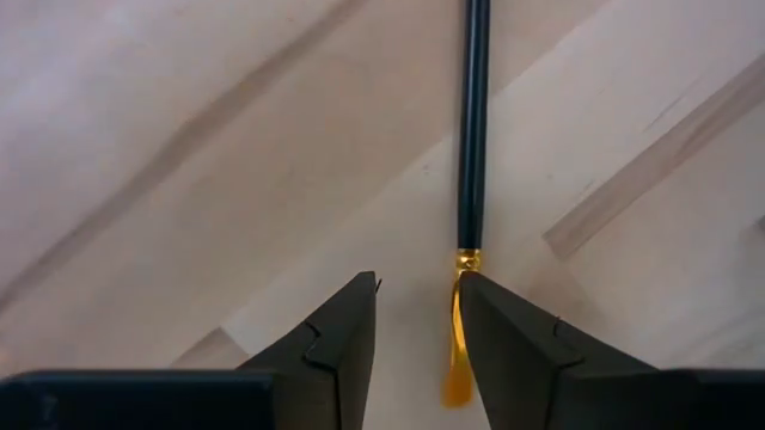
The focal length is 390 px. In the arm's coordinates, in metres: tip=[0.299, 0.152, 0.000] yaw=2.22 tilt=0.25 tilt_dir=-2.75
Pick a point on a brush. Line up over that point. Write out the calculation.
Brush: at (471, 131)
Spot straight below the gripper: (413, 270)
Gap right in the picture ≈ 0.017 m
Gap up in the picture ≈ 0.045 m
Picture right, in the arm's axes = (cos(yaw), sin(yaw)) = (cos(2.22), sin(2.22)) = (-0.605, 0.797)
Picture up, in the arm's axes = (-sin(yaw), cos(yaw)) = (-0.797, -0.605)
Move = gap right × picture right + gap up × picture up = 0.017 × (-0.605, 0.797) + 0.045 × (-0.797, -0.605) = (-0.046, -0.014) m
Goal = tip + move = (0.299, 0.152) + (-0.046, -0.014) = (0.253, 0.138) m
Length of the move = √((-0.046)² + (-0.014)²) = 0.048 m
Lined up to begin with (within 0.02 m)? 0.048 ≥ 0.02, so no
